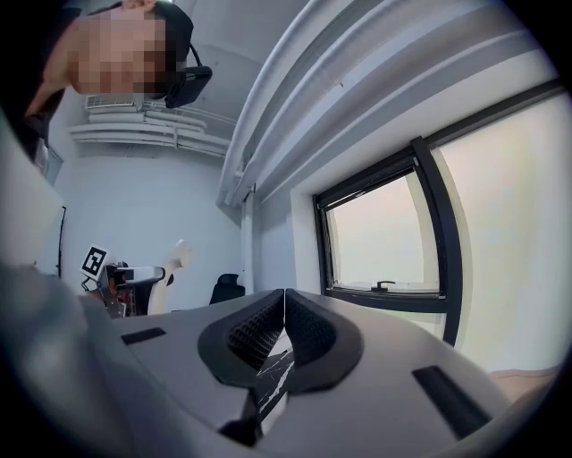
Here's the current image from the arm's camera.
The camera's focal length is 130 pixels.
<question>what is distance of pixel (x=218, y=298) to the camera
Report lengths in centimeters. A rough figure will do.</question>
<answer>Roughly 146 centimeters from the viewpoint.</answer>
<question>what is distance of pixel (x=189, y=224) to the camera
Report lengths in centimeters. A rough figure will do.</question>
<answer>Roughly 159 centimeters from the viewpoint.</answer>
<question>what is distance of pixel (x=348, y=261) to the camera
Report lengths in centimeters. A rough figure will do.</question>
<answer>Roughly 102 centimeters from the viewpoint.</answer>
